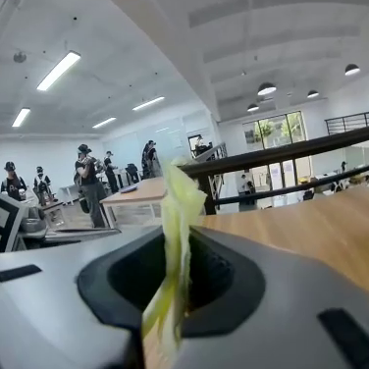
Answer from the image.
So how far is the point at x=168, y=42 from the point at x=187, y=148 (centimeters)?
426.6 cm.
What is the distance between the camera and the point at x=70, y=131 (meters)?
4.552 m.
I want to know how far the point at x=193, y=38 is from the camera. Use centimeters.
231.1 cm.
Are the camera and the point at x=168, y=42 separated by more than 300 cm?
No.
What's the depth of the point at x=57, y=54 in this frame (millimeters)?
1644 mm.
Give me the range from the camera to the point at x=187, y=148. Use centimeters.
526.9 cm.
